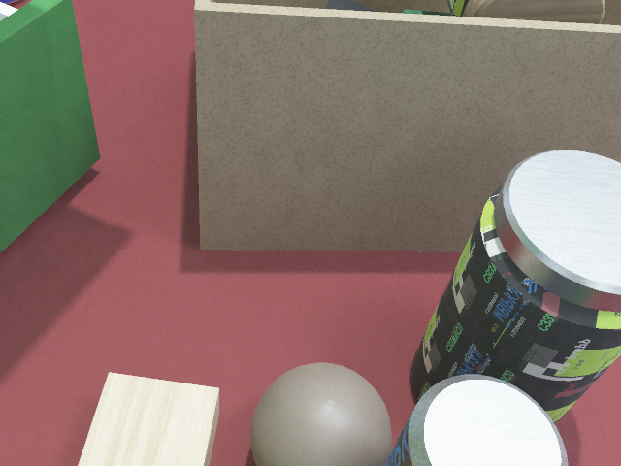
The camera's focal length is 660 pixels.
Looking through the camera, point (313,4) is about 0.506 m away.
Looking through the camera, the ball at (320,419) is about 0.284 m away.
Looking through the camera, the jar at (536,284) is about 0.255 m away.
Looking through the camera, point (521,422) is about 0.219 m away.
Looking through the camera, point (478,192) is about 0.396 m away.
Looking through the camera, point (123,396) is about 0.315 m away.
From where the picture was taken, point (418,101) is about 0.337 m away.
